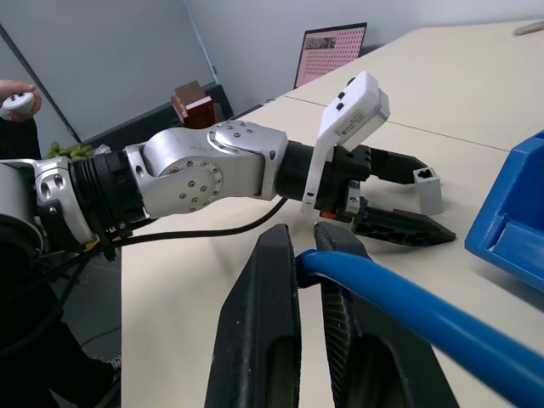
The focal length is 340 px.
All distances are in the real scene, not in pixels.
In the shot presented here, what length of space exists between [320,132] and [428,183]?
0.091m

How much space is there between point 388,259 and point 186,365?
0.162m

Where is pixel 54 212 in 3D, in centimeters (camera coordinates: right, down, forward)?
(-13.8, 0.3, 21.4)

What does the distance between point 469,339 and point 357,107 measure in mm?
182

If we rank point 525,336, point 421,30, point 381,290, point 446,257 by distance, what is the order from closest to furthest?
1. point 381,290
2. point 525,336
3. point 446,257
4. point 421,30

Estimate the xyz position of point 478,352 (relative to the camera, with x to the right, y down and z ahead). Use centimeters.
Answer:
(2.6, 1.8, 4.1)

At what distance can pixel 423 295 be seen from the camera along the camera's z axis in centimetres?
5.2

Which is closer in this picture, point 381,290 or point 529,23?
point 381,290

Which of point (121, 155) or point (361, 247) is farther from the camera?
point (121, 155)

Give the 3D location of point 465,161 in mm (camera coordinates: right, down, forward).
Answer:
(181, -43, 304)

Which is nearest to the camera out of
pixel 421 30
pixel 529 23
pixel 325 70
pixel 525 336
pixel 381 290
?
pixel 381 290

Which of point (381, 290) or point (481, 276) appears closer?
point (381, 290)

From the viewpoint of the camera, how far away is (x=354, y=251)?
75 mm

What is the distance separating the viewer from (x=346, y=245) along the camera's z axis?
78 millimetres

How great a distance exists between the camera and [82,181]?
223 mm

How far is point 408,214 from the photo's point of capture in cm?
23.5

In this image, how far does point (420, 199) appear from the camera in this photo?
0.255 meters

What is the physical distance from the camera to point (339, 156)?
0.234 meters

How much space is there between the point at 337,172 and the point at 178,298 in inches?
6.88

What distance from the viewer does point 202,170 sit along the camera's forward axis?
0.232 metres

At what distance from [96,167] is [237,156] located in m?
0.097

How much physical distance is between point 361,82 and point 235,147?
0.314 feet

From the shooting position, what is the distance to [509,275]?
20.0 centimetres
